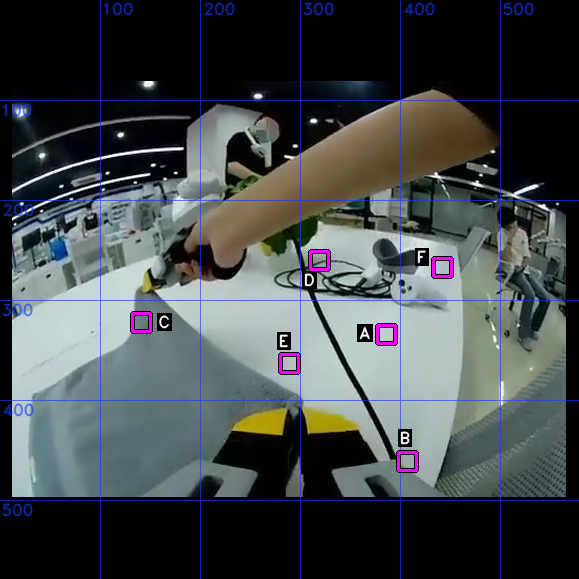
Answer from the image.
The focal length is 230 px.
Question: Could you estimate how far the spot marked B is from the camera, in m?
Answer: 0.147 m

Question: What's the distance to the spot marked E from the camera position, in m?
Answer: 0.296 m

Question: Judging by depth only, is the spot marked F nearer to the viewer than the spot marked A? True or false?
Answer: False

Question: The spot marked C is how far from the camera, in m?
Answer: 0.304 m

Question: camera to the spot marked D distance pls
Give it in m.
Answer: 0.764 m

